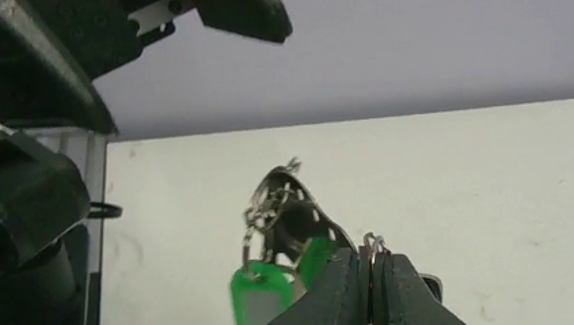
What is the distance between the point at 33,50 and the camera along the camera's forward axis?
175mm

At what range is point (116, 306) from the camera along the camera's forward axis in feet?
1.700

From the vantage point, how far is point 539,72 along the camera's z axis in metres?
0.842

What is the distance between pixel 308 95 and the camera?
2.589ft

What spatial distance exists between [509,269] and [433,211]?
11.0 centimetres

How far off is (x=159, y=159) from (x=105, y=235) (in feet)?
0.456

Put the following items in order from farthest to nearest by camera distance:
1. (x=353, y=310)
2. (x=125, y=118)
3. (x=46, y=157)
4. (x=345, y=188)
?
(x=125, y=118) → (x=345, y=188) → (x=46, y=157) → (x=353, y=310)

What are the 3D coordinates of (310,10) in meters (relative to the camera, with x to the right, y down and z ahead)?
(0.031, -0.183, 0.726)

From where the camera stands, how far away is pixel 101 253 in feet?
1.889

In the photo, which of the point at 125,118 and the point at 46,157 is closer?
the point at 46,157

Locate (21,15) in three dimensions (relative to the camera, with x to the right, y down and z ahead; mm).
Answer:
(-72, -40, 178)

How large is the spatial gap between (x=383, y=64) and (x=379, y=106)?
2.49 inches

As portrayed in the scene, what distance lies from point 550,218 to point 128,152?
488 mm

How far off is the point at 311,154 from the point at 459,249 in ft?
0.747

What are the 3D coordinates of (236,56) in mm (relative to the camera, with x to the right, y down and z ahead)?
(-57, -128, 741)

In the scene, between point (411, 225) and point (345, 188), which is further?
point (345, 188)

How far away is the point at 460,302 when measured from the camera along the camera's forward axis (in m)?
0.509

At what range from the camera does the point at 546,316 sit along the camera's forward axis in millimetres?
491

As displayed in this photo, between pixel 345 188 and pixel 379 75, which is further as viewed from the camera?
pixel 379 75

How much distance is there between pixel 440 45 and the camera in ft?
2.577

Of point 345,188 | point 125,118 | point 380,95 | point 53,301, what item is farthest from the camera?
point 380,95

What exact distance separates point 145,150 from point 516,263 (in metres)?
0.443

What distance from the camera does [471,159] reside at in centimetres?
71.4
